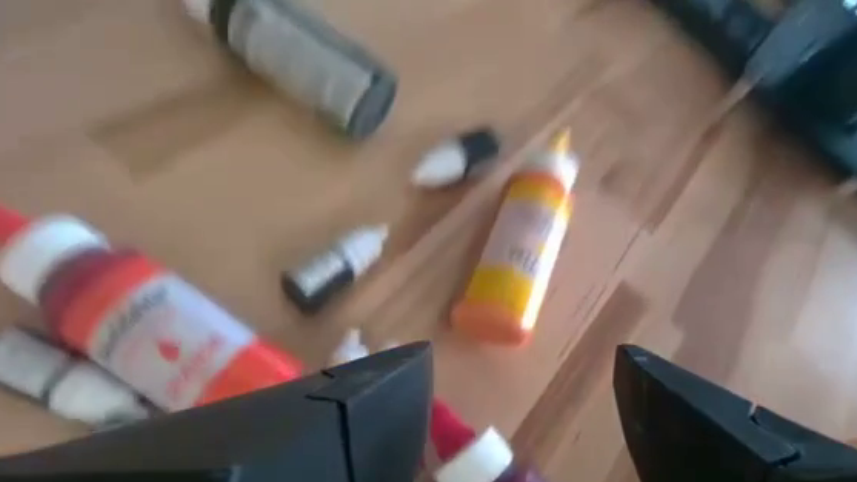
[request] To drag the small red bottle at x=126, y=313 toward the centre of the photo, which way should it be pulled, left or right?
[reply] Right
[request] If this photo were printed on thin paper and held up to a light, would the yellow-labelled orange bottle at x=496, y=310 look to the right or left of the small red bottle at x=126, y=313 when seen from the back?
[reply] Left
